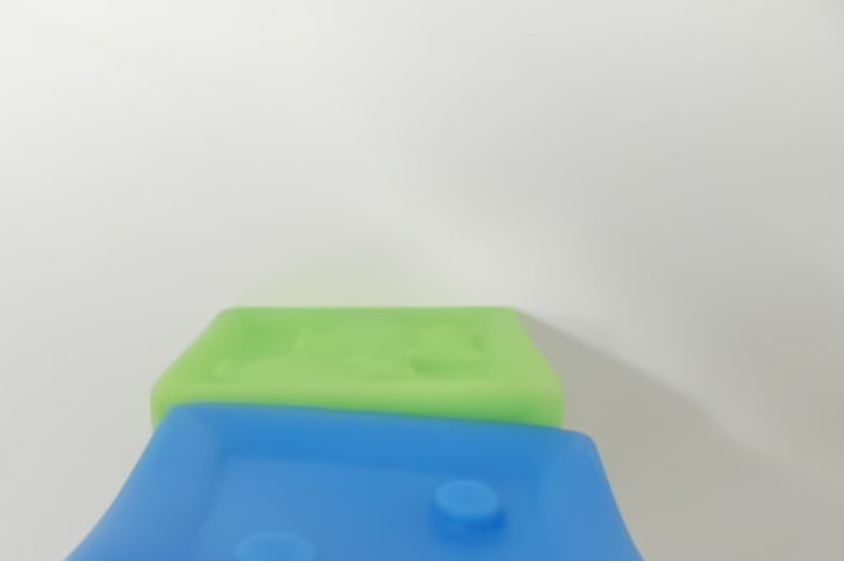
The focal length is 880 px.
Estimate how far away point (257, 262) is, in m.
0.156
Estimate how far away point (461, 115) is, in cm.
14.8
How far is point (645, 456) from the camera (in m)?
0.166
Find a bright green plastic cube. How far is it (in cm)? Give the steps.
Pixel: (468, 364)
Opposite edges: (172, 365), (548, 367)
Apparent size = √((548 − 172)² + (367 − 365)²) = 376 px
Real size ≈ 5.2 cm
Depth = focal length × real size ÷ apparent size = 880 × 5.2 ÷ 376 = 12.2 cm
